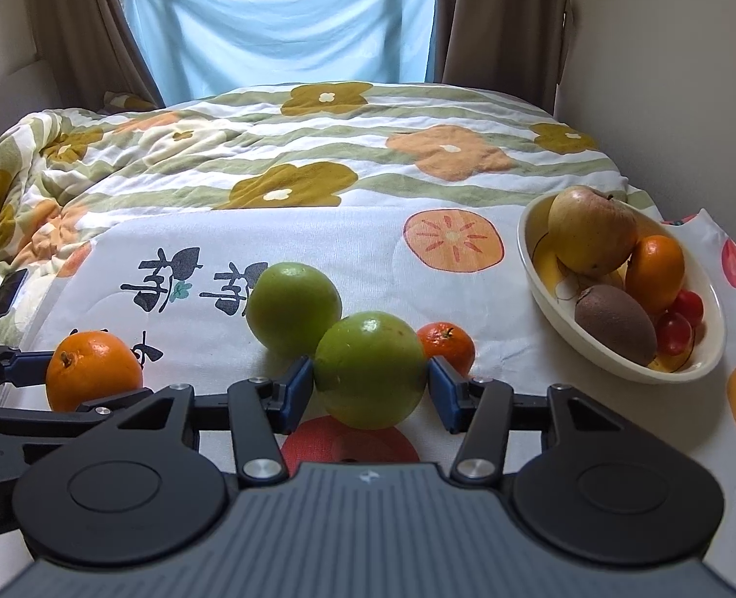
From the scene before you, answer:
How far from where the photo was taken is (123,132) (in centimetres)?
81.5

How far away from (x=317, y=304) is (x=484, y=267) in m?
0.137

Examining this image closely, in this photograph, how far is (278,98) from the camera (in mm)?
1000

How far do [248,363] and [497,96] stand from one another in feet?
4.033

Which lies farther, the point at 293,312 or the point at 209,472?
the point at 293,312

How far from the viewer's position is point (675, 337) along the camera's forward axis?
0.183 m

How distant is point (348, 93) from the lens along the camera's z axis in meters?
0.988

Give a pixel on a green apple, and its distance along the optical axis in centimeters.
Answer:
(370, 370), 12.9 centimeters

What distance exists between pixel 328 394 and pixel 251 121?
1.007 metres

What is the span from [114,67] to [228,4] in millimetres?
572

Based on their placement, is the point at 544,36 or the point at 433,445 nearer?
the point at 433,445

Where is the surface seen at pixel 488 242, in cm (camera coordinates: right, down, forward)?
(9.9, -4.6, 28.4)

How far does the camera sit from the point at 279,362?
21.0cm

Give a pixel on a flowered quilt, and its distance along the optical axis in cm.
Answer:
(265, 139), 83.8 cm

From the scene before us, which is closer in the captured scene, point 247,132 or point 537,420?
point 537,420

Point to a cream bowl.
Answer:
(602,353)

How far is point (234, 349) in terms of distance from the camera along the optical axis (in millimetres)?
215

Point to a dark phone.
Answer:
(7, 295)

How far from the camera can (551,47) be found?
101.4 cm

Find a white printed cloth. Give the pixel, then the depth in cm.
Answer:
(373, 251), 27.5 cm

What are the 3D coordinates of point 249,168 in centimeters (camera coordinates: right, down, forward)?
(-26.2, -28.6, 73.8)

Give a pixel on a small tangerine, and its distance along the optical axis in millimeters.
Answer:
(448, 346), 187 millimeters

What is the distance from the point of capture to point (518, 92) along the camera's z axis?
121.5 cm
